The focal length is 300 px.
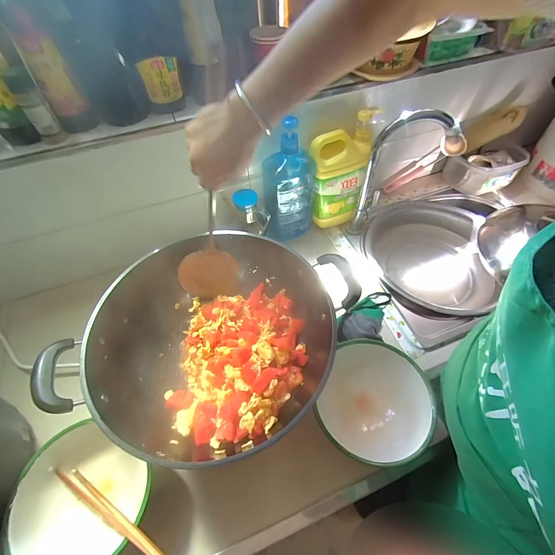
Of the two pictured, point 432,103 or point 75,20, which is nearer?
point 75,20

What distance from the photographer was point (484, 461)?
12.70 inches

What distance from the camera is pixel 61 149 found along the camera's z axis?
1.634ft

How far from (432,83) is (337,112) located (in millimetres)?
230

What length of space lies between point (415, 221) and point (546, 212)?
28.0 centimetres

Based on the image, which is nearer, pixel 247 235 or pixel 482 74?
pixel 247 235

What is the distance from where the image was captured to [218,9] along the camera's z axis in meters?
0.462

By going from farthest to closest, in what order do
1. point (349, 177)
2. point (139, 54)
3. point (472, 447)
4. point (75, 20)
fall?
1. point (349, 177)
2. point (139, 54)
3. point (75, 20)
4. point (472, 447)

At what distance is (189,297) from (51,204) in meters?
0.307

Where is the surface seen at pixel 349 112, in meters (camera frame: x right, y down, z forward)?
(0.152, -0.350, 0.631)

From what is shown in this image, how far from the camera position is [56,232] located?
0.586 m

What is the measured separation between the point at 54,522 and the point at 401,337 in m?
0.625

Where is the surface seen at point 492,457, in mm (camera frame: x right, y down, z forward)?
(221, 185, 306)

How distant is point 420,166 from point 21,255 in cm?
96.0

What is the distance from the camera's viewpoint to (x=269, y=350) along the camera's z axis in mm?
442

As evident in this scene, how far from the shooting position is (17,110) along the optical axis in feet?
1.461

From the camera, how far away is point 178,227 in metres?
0.683

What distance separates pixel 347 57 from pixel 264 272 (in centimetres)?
34.5

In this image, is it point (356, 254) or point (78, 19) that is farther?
point (356, 254)

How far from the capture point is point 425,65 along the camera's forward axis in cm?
63.6

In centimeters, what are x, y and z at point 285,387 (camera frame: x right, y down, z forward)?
(1.2, 16.1, 43.4)

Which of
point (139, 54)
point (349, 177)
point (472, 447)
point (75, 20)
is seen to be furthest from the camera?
point (349, 177)

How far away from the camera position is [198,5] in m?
0.426
